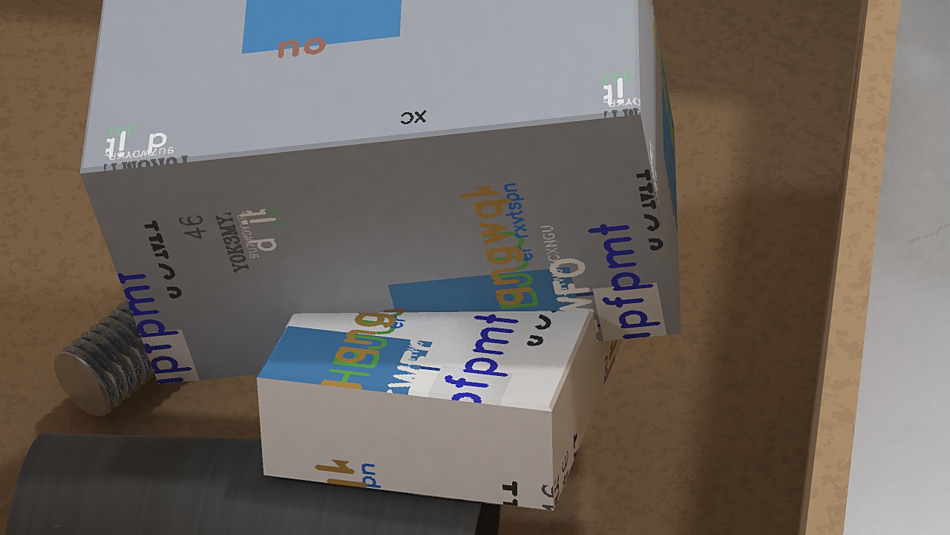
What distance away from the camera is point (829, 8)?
929mm

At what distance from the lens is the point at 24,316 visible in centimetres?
84.6

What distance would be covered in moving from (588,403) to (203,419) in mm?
130

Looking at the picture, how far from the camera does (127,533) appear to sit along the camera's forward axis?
722 mm

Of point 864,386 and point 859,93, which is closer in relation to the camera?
point 859,93

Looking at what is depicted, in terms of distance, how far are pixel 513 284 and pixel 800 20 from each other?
0.760 feet

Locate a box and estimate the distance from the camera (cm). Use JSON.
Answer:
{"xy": [378, 166], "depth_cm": 69.5}

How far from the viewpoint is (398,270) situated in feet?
2.360

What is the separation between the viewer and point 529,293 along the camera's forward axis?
724mm

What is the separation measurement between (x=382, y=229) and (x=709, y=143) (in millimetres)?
202

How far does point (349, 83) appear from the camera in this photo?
0.701 metres

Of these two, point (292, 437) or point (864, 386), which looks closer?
point (292, 437)

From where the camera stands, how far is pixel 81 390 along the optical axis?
810 mm

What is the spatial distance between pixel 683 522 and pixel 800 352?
0.212 feet

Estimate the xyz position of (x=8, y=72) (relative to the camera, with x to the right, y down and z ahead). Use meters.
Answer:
(-0.130, -0.054, 0.907)

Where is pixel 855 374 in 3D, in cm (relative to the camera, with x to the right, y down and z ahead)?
(7.2, 2.0, 61.4)

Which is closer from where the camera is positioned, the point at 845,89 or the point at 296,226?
the point at 296,226

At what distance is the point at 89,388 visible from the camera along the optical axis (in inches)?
31.76
